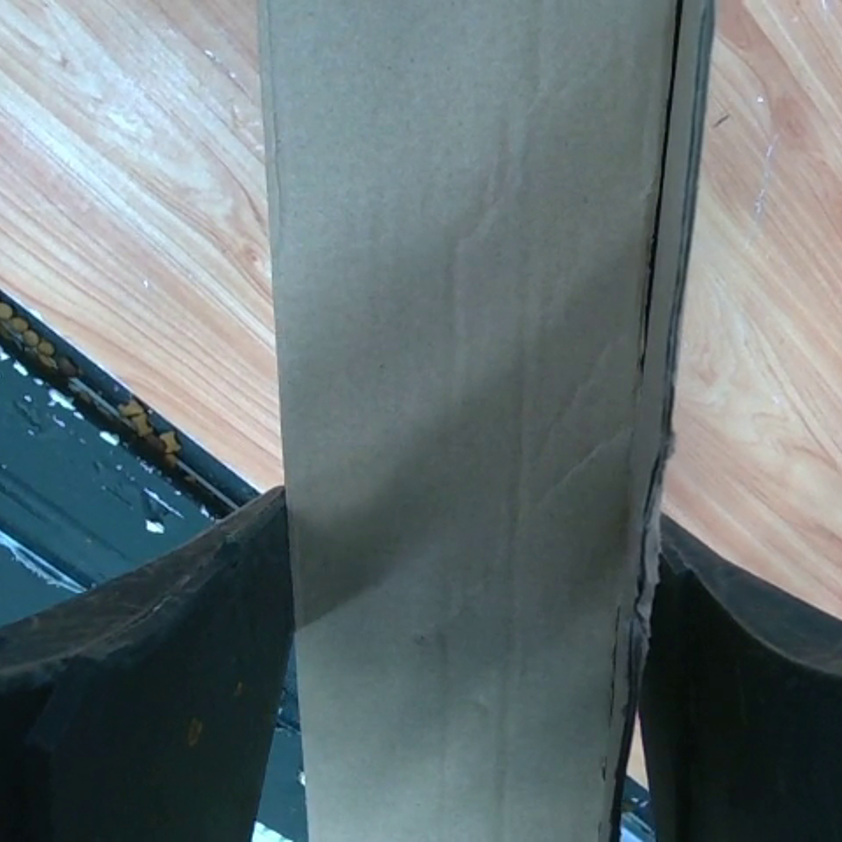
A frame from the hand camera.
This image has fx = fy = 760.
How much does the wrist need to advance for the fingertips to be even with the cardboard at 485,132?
About 1.8 cm.
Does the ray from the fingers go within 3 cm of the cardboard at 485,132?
no
